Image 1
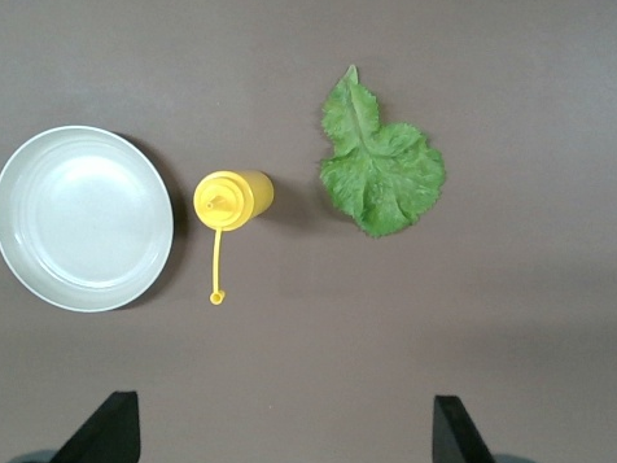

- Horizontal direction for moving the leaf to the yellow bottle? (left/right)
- left
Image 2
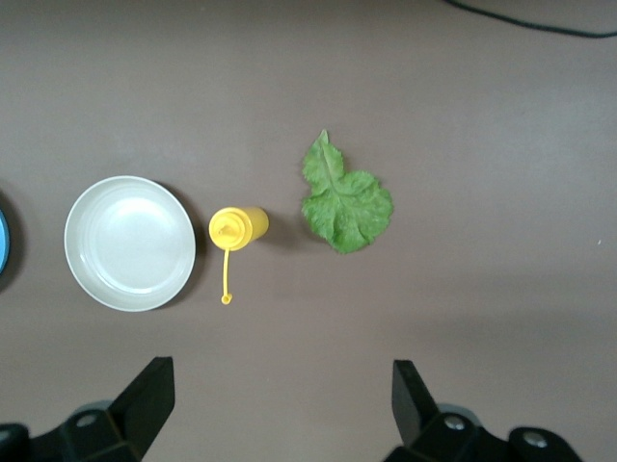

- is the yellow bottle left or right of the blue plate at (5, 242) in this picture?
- right
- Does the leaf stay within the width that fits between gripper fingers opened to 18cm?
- yes
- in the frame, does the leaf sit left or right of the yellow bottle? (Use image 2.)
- right
